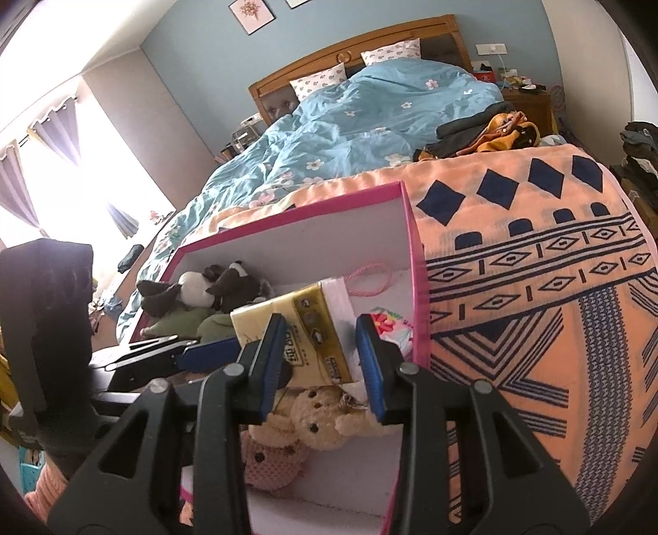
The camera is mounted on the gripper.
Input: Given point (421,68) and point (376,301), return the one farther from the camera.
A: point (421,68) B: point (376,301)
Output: A: point (421,68)
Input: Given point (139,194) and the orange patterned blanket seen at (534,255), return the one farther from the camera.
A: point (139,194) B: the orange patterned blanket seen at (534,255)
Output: A: point (139,194)
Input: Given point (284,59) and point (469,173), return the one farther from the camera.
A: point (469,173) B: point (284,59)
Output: B: point (284,59)
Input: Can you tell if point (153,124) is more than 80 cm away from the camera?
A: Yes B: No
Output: A: Yes
